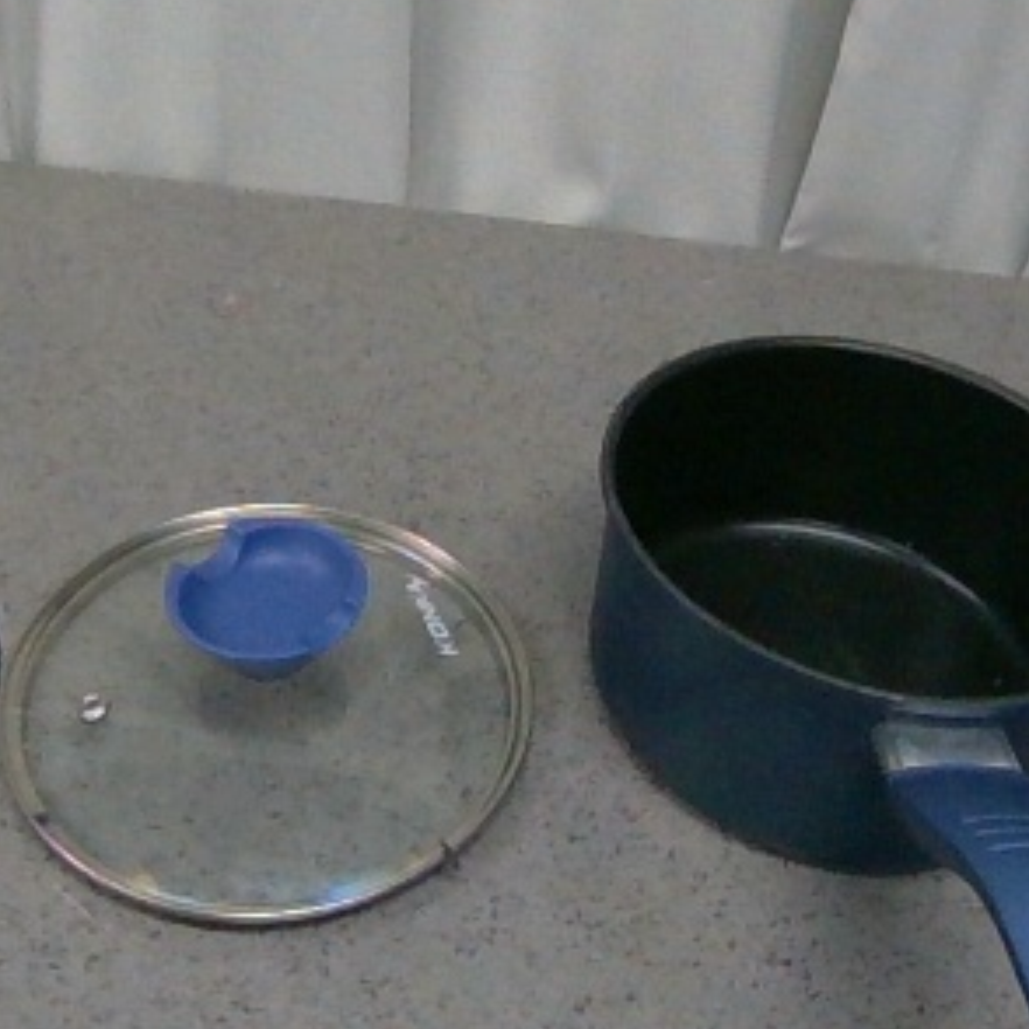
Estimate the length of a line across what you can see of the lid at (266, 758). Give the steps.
True span: about 12.6 cm
Edge pixels: (266, 505), (266, 922)
Span in the image = 922 - 505 = 417 px
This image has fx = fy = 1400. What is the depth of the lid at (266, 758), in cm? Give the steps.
Distance from the camera = focal length * true span / span in the image = 1400 * 12.6 / 417 = 42.3 cm
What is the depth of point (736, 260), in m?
0.717
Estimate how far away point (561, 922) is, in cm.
39.1
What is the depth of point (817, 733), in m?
0.373
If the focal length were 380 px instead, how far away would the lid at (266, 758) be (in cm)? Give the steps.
Distance from the camera = focal length * true span / span in the image = 380 * 12.6 / 417 = 11.5 cm
